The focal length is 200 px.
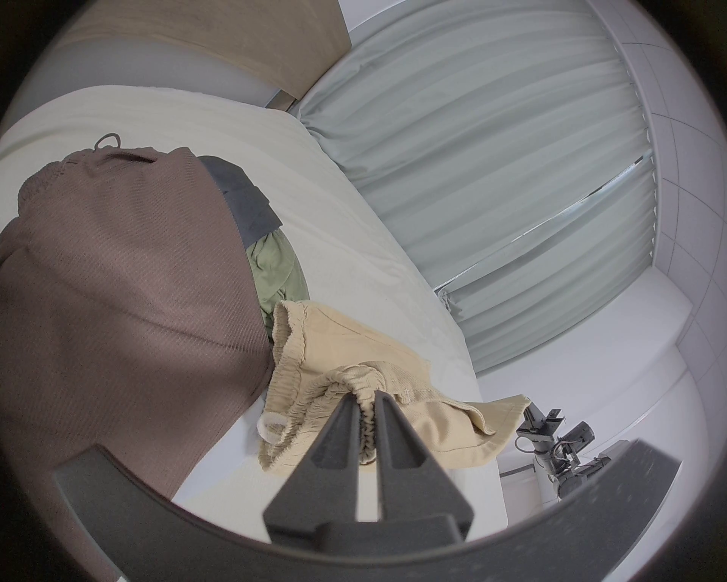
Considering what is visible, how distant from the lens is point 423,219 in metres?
1.098

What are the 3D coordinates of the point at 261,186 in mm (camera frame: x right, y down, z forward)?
(-183, -188, 303)

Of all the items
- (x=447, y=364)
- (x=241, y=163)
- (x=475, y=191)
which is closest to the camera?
(x=241, y=163)

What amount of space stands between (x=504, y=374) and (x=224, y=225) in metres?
2.406

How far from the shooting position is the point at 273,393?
144 millimetres

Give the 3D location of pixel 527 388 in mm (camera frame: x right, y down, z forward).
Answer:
(1638, 974, 1465)

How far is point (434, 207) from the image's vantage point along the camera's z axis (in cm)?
103.9

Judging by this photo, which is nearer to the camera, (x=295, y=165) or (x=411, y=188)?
(x=295, y=165)

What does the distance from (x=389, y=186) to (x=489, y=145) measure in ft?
1.986

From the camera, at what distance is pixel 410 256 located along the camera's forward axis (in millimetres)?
1261

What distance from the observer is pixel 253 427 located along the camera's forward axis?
12.7cm

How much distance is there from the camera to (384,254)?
2.518 ft

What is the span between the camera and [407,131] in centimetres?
80.7

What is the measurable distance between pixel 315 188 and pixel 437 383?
676 millimetres

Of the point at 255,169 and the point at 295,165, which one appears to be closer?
the point at 255,169

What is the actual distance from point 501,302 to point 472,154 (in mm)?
1093

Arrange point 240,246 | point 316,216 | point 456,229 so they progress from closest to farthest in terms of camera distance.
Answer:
point 240,246
point 316,216
point 456,229

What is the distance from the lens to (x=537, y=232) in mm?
999

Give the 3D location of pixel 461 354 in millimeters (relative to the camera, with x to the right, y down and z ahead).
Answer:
(590, 380, 1075)

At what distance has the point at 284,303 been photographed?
0.187 m

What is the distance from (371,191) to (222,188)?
98.5 cm

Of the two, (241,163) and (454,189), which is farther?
(454,189)

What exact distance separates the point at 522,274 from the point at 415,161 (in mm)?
1070
